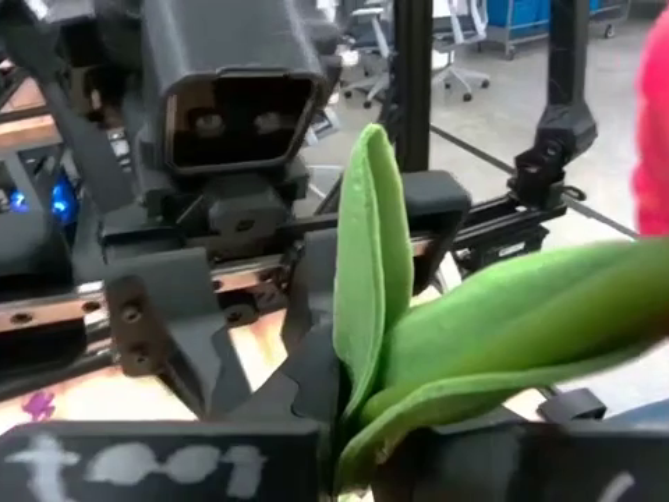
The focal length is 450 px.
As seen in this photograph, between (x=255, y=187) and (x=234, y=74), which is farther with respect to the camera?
(x=255, y=187)

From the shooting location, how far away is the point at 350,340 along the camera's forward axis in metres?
0.08

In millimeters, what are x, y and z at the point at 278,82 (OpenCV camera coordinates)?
(-16, -48, 128)

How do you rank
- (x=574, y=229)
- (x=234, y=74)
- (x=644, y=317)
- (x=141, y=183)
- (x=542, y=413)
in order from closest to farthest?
(x=644, y=317)
(x=234, y=74)
(x=141, y=183)
(x=542, y=413)
(x=574, y=229)

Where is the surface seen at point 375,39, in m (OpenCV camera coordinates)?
(0.332, -1.728, 3.722)

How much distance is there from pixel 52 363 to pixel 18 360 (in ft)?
0.03

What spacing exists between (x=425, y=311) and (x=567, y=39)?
2.269ft

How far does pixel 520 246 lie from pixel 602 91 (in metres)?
3.82

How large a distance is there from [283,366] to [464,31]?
427.7 centimetres

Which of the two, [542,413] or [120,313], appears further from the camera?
[542,413]

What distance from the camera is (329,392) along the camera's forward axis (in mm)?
67

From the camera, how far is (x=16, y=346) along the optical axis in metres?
0.14

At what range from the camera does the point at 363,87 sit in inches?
156.76

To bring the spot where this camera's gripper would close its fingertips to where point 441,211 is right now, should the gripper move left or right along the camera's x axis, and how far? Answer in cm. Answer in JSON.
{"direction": "right", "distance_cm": 3.7}

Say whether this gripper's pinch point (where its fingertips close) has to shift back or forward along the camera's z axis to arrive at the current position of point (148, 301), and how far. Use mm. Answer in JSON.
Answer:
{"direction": "forward", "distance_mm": 20}

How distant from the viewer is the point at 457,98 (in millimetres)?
4005

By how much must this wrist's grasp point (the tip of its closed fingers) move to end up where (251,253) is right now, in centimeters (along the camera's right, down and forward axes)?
(-3.4, -1.9, 5.7)

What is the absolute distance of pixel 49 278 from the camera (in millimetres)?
128

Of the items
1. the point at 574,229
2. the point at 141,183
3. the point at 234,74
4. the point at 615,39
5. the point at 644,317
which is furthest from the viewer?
the point at 615,39

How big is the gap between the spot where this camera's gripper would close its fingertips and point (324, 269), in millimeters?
48

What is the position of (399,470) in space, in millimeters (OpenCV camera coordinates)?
(10, 33, 68)

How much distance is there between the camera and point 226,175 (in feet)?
0.52

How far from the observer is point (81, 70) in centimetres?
19.4

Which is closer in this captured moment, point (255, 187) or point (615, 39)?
point (255, 187)

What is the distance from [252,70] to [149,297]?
0.07 m

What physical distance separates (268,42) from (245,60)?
0.01m

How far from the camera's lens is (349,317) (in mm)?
83
